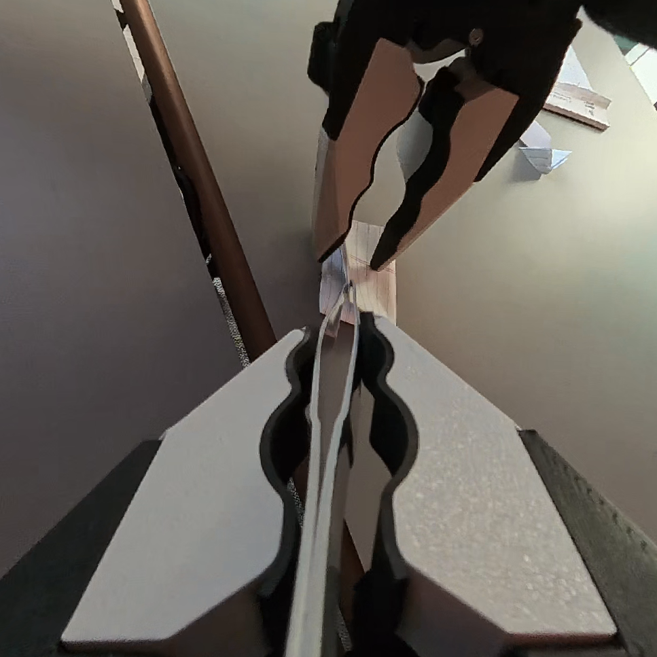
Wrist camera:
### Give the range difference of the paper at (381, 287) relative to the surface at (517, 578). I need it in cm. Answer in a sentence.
The difference in camera distance, the paper at (381, 287) minus the surface at (517, 578), is 22.4 cm.

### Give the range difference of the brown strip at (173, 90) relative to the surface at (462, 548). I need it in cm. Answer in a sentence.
The difference in camera distance, the brown strip at (173, 90) minus the surface at (462, 548), is 22.4 cm.

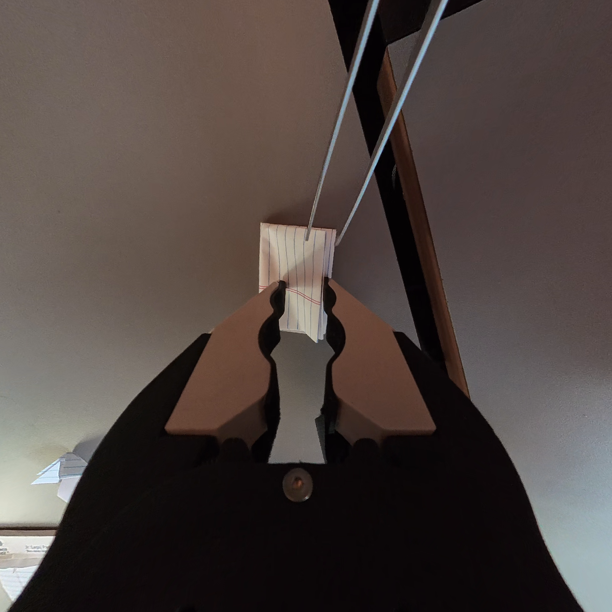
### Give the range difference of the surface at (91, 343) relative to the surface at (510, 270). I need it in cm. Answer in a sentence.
The difference in camera distance, the surface at (91, 343) minus the surface at (510, 270), is 4.2 cm.

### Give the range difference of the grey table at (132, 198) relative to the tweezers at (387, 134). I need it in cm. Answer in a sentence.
The difference in camera distance, the grey table at (132, 198) minus the tweezers at (387, 134), is 2.4 cm.

